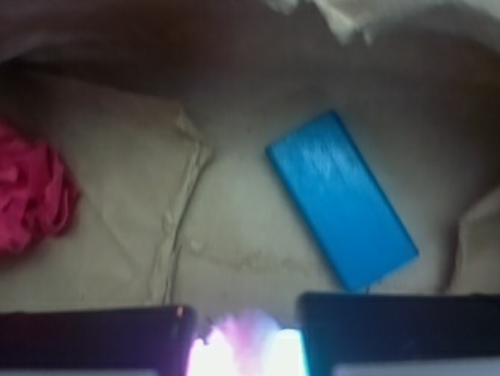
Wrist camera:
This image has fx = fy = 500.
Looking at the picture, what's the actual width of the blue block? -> Roughly 0.028 metres.
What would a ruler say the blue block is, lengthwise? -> Roughly 0.058 metres.
